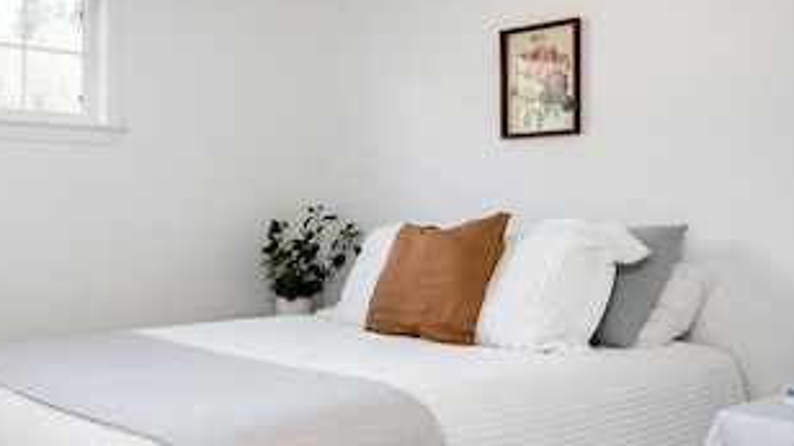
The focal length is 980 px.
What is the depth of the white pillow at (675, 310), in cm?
313.3
